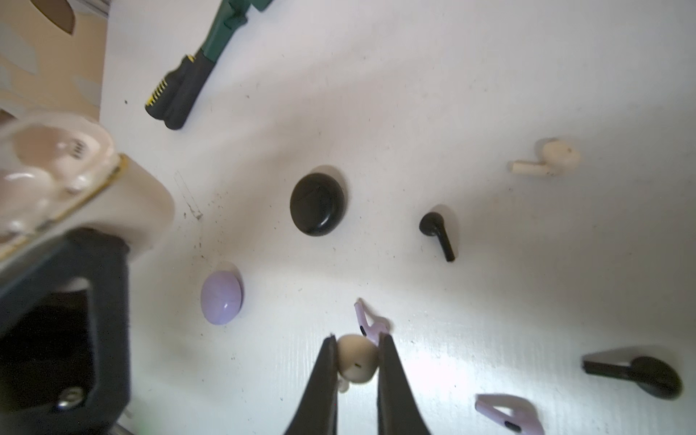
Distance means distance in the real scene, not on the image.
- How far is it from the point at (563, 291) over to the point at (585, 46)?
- 13.2 cm
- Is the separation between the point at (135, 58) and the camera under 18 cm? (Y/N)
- N
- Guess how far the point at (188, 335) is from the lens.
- 28.6 cm
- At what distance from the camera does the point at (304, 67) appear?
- 23.9 cm
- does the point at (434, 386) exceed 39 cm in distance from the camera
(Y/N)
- N
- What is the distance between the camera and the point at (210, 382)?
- 26.1 cm
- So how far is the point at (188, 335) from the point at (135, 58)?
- 44.9 cm
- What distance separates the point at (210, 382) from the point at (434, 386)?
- 23.9 cm
